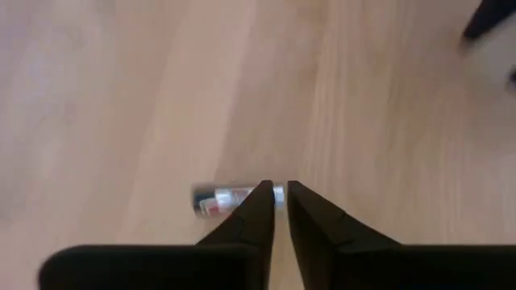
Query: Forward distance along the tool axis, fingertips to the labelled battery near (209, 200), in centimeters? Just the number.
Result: 3.8
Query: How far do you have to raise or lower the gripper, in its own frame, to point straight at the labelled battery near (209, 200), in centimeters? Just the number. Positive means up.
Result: -2.6
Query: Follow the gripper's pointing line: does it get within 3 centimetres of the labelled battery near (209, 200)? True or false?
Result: False
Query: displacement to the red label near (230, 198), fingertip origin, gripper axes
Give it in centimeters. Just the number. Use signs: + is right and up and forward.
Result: [-2.8, -2.6, 3.8]
